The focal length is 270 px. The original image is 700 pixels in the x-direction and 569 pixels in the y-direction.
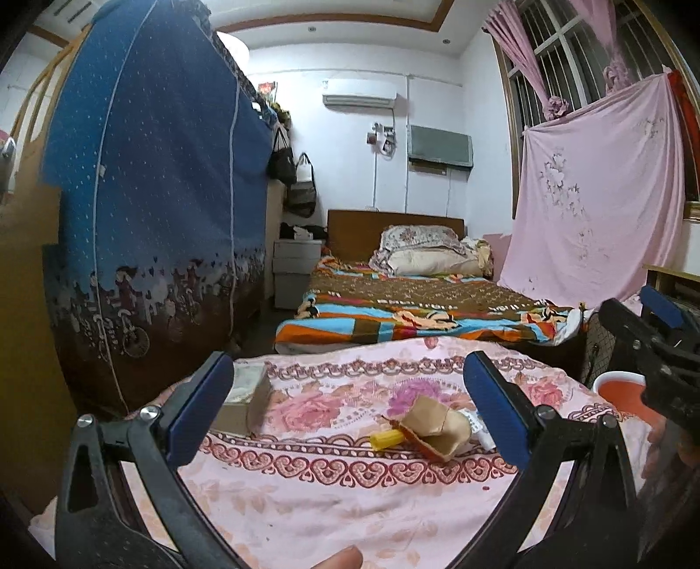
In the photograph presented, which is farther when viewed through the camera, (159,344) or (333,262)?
(333,262)

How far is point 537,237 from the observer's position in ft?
4.75

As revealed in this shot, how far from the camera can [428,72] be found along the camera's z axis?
2360mm

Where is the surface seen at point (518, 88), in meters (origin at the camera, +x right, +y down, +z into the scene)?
(1.435, -1.582, 1.456)

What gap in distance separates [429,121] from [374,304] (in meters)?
2.44

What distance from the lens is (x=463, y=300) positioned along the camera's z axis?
130.8cm

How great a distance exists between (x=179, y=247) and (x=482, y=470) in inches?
37.75

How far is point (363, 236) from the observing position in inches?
101.57

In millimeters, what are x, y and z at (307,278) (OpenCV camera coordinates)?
(-314, -9, 2243)

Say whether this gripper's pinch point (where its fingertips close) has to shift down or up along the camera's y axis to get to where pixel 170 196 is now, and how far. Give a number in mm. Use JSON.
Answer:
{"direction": "up", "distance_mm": 301}

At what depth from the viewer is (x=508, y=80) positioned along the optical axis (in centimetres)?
149.1

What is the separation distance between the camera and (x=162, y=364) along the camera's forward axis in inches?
26.54

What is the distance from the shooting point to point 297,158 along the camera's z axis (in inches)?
100.16

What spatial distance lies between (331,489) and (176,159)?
952 mm

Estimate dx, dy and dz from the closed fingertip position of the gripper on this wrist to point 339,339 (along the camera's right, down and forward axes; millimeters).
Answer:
(-14, 118, 537)

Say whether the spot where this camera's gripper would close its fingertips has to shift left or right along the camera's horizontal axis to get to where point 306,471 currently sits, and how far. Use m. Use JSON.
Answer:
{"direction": "left", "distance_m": 0.031}

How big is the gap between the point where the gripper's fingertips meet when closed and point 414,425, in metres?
0.12

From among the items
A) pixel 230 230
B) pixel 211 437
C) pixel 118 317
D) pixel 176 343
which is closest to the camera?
pixel 211 437

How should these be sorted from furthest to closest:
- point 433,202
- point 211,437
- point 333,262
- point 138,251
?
point 433,202 > point 333,262 > point 138,251 > point 211,437

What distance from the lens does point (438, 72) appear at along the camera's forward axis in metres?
2.36

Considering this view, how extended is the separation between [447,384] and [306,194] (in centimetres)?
248.0

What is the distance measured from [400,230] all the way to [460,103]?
182.3cm

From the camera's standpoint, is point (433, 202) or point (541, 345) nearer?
point (541, 345)

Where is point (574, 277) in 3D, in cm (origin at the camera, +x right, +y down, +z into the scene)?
(127.6, -1.1, 109.3)

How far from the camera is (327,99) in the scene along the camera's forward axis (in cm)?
235.6

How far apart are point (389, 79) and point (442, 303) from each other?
2623 millimetres

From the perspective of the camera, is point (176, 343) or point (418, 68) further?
point (418, 68)
